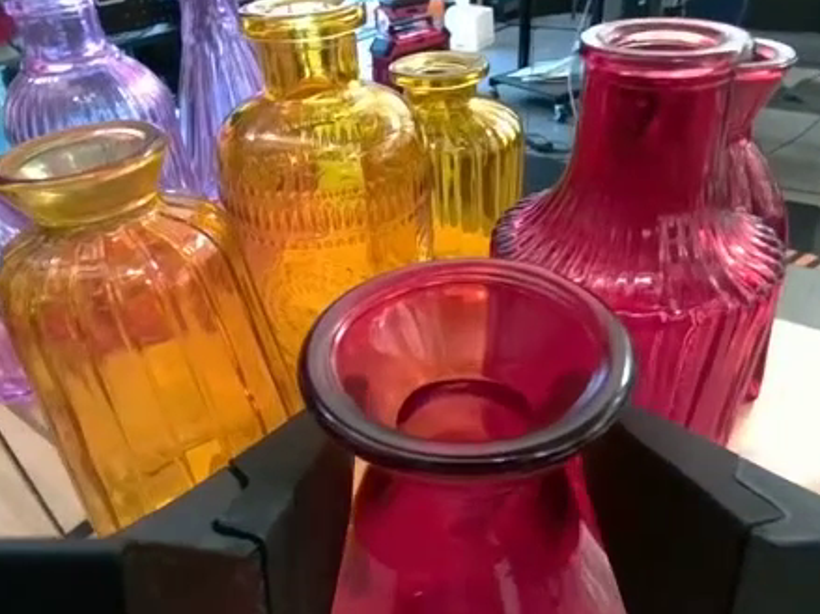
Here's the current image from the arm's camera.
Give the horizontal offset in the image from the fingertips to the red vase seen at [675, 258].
38 mm to the right

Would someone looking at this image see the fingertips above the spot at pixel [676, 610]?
yes

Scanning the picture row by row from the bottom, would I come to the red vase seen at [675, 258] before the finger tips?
no

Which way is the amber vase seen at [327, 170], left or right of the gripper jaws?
left

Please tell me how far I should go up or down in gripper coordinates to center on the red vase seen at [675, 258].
25 mm up

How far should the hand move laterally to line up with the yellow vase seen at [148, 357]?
67 mm to the left

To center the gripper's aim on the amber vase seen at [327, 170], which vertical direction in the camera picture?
up

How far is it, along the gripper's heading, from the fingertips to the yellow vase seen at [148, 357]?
roughly 23 mm

